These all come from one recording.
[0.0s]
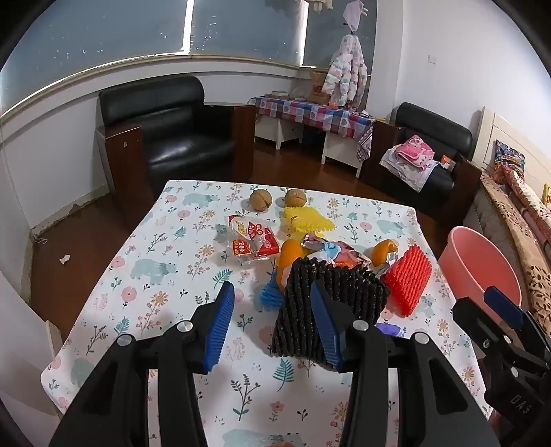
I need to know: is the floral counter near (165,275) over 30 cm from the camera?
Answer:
no
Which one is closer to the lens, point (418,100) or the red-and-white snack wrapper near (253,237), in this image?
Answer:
red-and-white snack wrapper near (253,237)
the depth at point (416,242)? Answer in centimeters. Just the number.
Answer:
31.3
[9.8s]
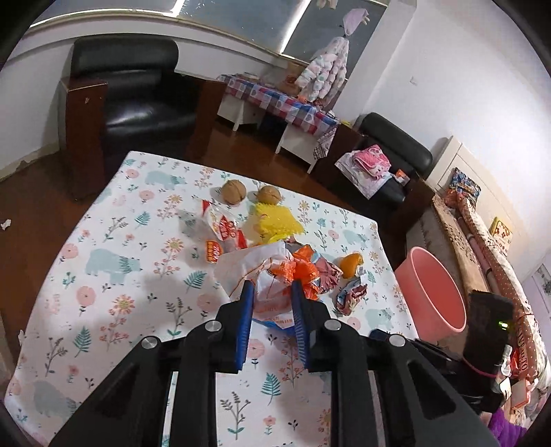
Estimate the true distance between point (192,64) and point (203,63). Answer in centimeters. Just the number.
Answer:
12.2
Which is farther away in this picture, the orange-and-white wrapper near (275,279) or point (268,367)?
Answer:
point (268,367)
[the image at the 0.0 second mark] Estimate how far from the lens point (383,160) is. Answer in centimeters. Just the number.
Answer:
134.5
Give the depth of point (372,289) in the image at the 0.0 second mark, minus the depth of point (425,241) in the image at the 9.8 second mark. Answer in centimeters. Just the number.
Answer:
-95.2
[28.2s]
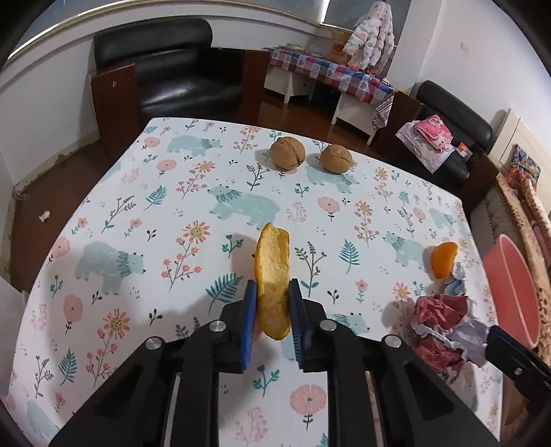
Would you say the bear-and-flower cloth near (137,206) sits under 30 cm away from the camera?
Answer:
yes
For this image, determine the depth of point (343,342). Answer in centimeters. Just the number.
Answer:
6.6
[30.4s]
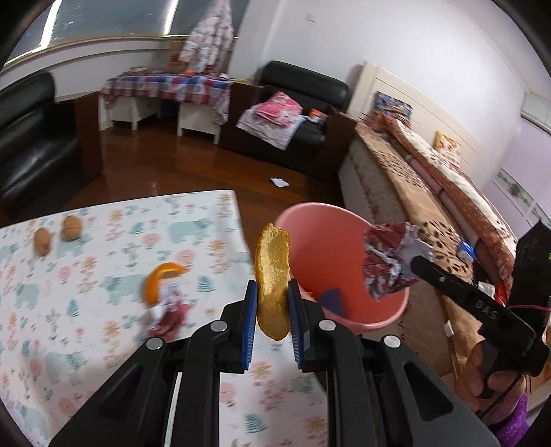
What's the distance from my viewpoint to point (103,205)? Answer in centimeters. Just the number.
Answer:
24.4
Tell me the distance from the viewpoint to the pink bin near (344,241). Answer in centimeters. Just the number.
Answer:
38.5
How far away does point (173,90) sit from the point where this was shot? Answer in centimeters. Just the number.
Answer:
120.0
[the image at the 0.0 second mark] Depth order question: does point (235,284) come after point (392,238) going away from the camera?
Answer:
no
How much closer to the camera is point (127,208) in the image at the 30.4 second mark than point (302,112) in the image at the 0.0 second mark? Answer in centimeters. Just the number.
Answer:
137.9
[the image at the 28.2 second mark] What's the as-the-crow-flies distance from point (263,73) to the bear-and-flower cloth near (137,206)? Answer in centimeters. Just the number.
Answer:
111.8
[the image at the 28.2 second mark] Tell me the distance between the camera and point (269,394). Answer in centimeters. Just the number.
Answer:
9.7
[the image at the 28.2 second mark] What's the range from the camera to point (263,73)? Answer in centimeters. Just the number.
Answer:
90.1
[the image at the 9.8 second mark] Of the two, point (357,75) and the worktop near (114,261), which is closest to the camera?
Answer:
worktop near (114,261)
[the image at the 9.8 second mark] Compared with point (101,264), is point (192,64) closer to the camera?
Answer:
no
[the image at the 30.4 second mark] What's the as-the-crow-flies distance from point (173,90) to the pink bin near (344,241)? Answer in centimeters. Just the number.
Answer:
162.7
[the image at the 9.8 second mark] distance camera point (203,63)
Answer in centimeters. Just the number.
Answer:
136.8
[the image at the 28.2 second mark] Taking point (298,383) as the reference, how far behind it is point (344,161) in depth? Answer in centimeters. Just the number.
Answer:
11.4
